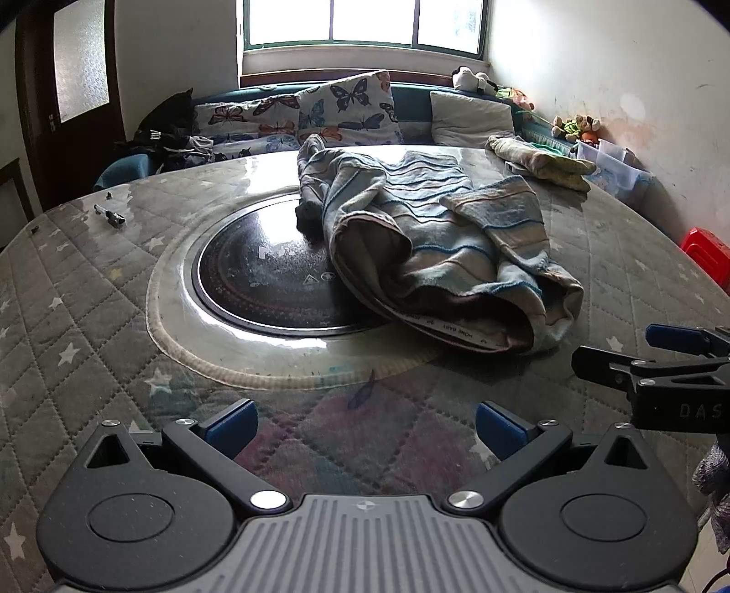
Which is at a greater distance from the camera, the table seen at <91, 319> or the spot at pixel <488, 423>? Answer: The table seen at <91, 319>, it's more distant.
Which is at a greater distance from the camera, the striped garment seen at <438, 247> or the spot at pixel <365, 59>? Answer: The spot at pixel <365, 59>, it's more distant.
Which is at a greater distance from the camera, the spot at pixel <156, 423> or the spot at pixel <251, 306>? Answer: The spot at pixel <251, 306>, it's more distant.
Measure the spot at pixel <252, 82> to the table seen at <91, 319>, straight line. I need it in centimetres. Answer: Approximately 227.0 cm.
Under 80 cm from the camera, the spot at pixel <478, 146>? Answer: no
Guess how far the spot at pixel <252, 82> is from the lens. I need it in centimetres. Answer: Roughly 176.5 cm from the viewpoint.
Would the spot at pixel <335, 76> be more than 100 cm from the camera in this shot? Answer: yes
